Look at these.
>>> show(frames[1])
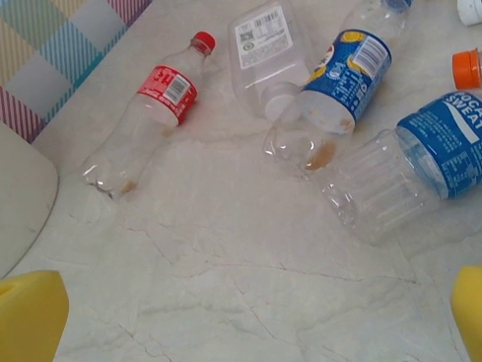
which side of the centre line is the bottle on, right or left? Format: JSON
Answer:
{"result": "left"}
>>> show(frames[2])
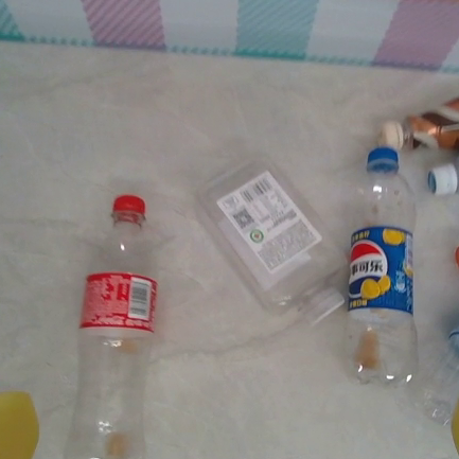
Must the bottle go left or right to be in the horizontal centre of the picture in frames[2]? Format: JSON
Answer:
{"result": "left"}
